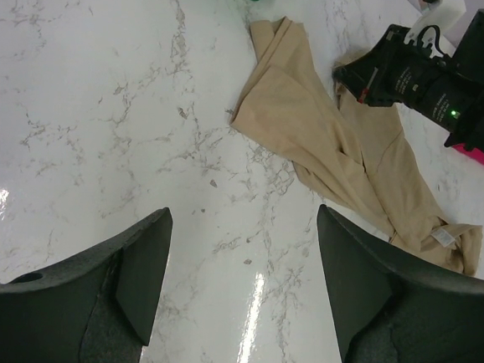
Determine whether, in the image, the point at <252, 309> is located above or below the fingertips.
below
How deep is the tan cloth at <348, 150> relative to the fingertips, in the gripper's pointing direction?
roughly 0.251 m
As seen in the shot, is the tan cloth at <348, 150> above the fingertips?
yes
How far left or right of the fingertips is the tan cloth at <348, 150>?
right by 0.152 m
